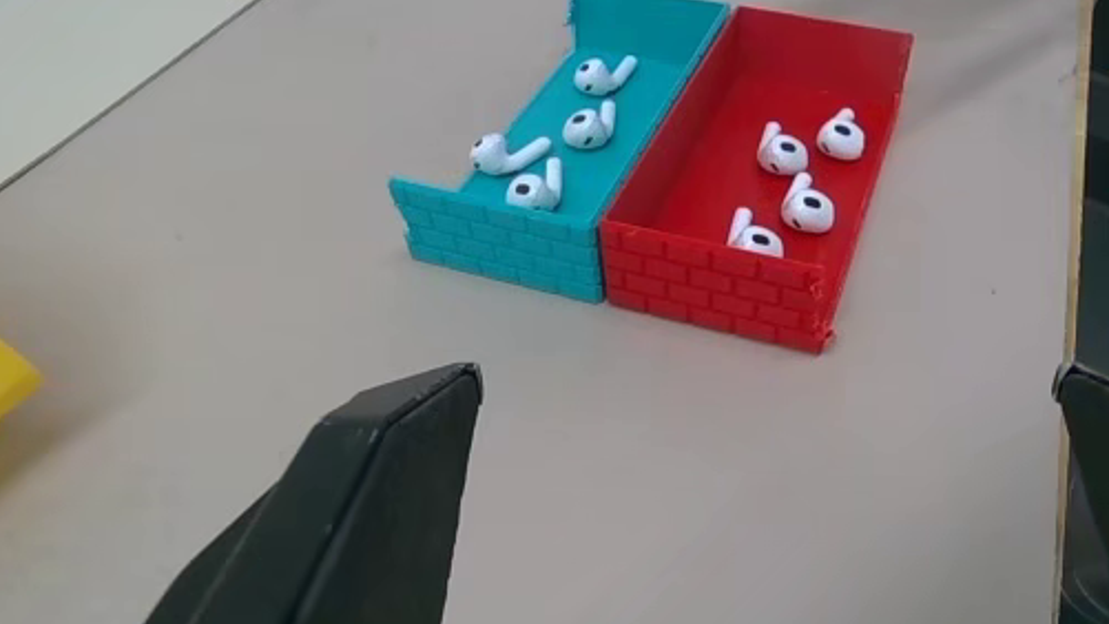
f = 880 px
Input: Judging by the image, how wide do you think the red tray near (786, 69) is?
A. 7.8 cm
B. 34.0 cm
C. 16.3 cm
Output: A
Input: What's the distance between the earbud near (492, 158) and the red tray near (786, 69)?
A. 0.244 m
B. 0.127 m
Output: B
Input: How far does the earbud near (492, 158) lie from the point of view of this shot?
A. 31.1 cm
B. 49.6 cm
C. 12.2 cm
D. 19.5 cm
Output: A
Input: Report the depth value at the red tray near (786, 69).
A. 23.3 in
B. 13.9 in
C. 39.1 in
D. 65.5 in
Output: B
